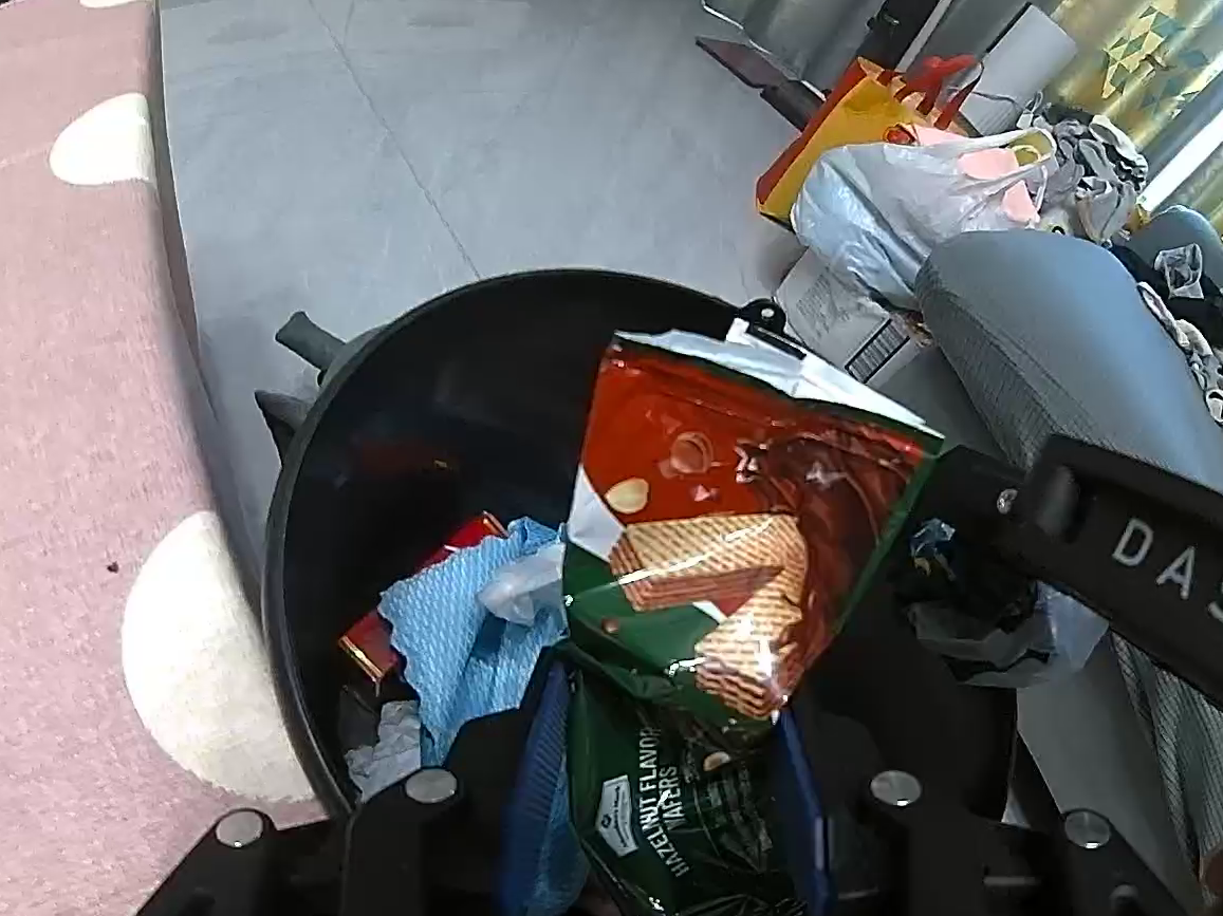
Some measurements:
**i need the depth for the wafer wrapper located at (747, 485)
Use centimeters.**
10cm

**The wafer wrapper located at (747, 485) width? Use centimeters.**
5cm

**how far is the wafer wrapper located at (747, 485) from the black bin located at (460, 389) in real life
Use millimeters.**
125mm

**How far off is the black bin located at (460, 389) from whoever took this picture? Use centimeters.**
19cm

